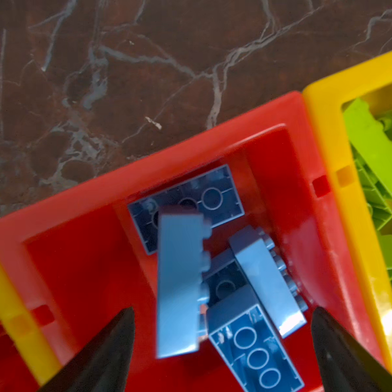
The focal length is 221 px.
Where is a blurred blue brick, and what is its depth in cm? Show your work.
Pixel: (178, 282)
Opposite edges: (157, 281), (202, 282)
Span in the image = sqrt((202 - 157)**2 + (282 - 281)**2) = 45 px
Physical span ~ 2.1 cm
Depth = focal length * physical span / span in the image = 221 * 2.1 / 45 = 10.3 cm
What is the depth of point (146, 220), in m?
0.13
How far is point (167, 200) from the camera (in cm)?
12.8
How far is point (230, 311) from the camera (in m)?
0.12
